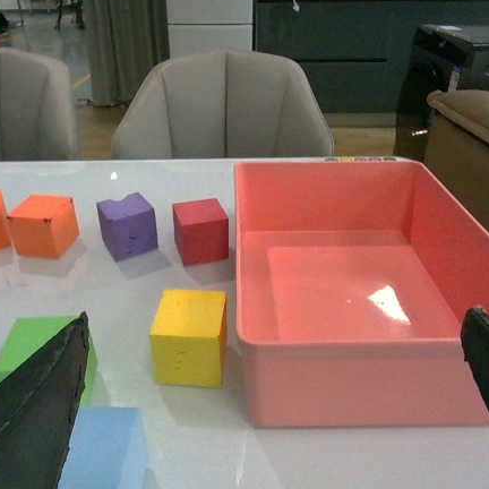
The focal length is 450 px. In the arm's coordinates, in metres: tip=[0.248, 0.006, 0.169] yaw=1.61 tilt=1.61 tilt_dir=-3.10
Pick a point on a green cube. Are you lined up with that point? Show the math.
Green cube: at (29, 336)
Spot straight below the gripper: below the image
Gap right in the image: about -0.174 m
Gap up in the image: about 0.209 m
Image right, in the arm's axes = (cos(yaw), sin(yaw)) = (cos(1.61), sin(1.61)) = (-0.039, 0.999)
Image up, in the arm's axes = (-sin(yaw), cos(yaw)) = (-0.999, -0.039)
Move = gap right * image right + gap up * image up = -0.174 * (-0.039, 0.999) + 0.209 * (-0.999, -0.039) = (-0.202, -0.182) m
Goal = tip + move = (0.248, 0.006) + (-0.202, -0.182) = (0.046, -0.176) m
Length of the move = sqrt((-0.202)^2 + (-0.182)^2) = 0.272 m
Lined up (within 0.02 m)? 0.272 >= 0.02, so no
